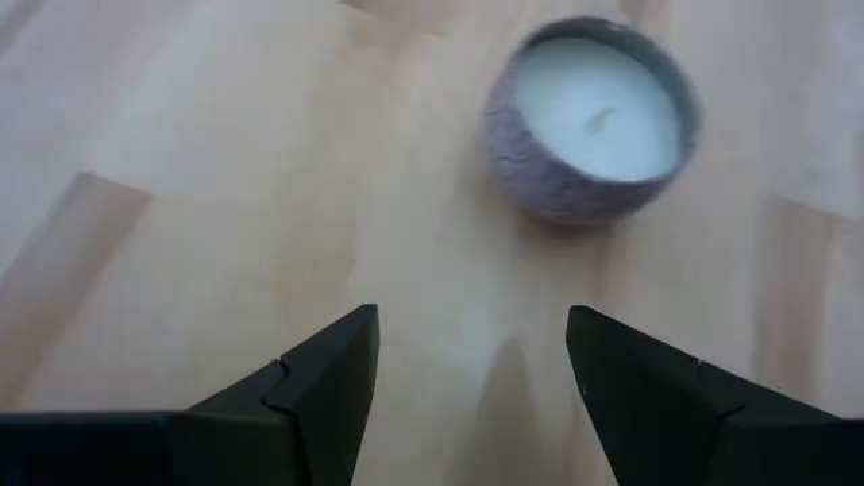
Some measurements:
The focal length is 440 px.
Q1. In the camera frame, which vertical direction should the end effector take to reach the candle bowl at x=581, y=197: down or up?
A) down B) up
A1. B) up

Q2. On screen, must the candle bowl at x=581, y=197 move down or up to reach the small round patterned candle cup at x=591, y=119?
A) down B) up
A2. B) up

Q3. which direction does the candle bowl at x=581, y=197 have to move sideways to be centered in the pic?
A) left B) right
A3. A) left

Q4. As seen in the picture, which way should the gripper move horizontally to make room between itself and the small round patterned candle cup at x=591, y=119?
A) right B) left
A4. B) left

